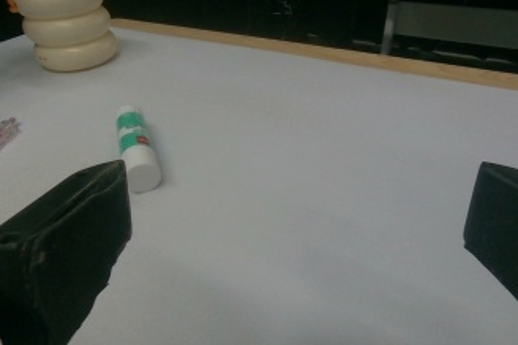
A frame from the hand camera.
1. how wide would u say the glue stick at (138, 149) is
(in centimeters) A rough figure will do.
2
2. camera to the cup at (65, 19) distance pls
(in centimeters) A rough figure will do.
40
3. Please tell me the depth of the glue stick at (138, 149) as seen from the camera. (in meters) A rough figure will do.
0.25
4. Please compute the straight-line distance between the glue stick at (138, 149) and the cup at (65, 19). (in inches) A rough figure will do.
10
